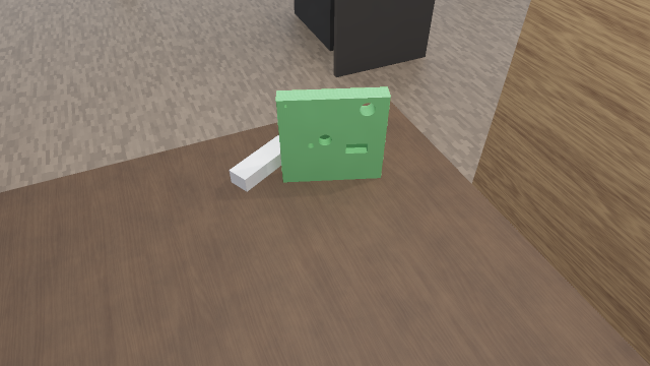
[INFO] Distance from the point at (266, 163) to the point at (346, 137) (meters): 0.133
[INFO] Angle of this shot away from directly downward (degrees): 46
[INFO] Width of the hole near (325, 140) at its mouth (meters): 0.019
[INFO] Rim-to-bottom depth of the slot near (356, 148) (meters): 0.013
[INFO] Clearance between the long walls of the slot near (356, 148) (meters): 0.017
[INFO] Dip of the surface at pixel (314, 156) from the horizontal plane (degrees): 90
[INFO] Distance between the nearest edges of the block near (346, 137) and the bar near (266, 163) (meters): 0.013
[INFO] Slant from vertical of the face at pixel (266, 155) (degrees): 89
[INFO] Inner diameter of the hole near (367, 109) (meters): 0.021
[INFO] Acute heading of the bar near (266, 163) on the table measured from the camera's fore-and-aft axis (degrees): 38
